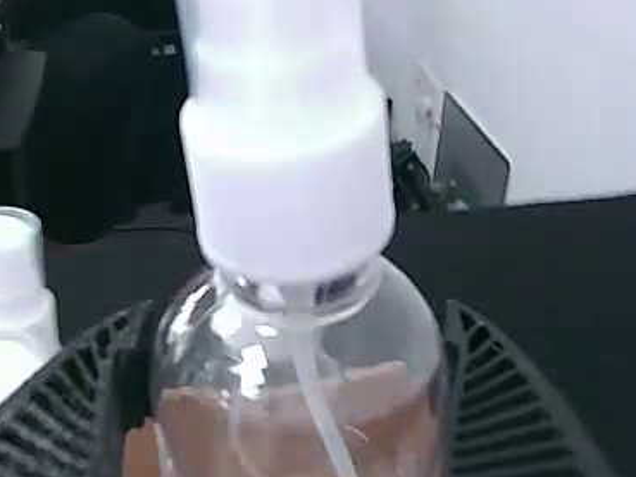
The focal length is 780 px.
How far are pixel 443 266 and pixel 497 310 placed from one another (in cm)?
3.8

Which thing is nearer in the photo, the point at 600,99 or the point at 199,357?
the point at 199,357

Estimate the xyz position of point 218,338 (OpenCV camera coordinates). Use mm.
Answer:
(-15, 15, 113)

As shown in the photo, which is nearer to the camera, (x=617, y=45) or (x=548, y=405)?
(x=548, y=405)

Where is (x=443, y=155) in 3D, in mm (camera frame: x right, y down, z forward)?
(248, -164, 1567)

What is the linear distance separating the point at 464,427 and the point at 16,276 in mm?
121

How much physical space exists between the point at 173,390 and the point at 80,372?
0.046 feet

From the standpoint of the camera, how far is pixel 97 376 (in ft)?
0.367

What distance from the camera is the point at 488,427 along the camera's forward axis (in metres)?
0.102

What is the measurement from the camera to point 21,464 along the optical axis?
3.69 inches

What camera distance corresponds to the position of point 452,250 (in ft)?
1.315

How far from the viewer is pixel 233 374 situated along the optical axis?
0.366ft

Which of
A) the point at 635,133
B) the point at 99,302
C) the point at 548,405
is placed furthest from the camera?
the point at 635,133

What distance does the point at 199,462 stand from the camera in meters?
0.118

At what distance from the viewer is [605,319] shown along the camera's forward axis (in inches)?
14.04

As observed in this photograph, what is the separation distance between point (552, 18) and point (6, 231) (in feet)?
3.211

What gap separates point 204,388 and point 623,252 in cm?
32.3

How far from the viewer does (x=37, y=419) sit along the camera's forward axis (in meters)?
0.101

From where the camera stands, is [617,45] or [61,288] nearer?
[61,288]

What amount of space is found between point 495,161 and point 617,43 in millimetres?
415

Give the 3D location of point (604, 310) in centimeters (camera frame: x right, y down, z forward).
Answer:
(12.6, 3.2, 36.1)

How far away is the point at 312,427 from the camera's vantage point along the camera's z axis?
112mm

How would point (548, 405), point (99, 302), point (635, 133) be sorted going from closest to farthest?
1. point (548, 405)
2. point (99, 302)
3. point (635, 133)
